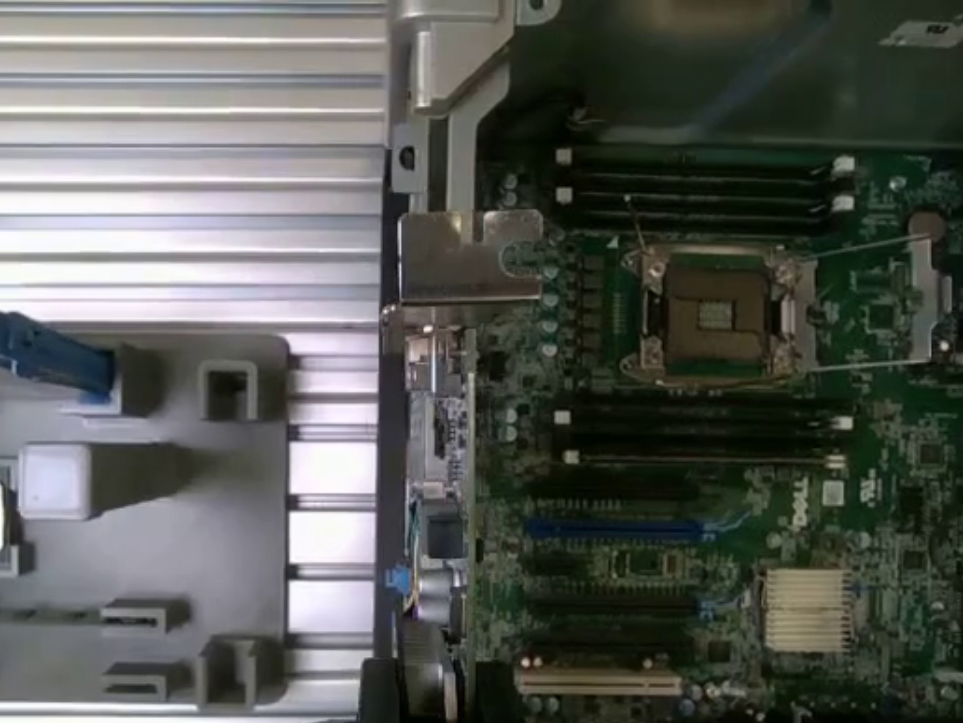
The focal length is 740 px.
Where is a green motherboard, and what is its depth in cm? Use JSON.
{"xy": [725, 496], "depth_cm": 39.4}
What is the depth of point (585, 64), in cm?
31.8
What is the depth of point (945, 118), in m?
0.35
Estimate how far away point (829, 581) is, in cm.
38.7
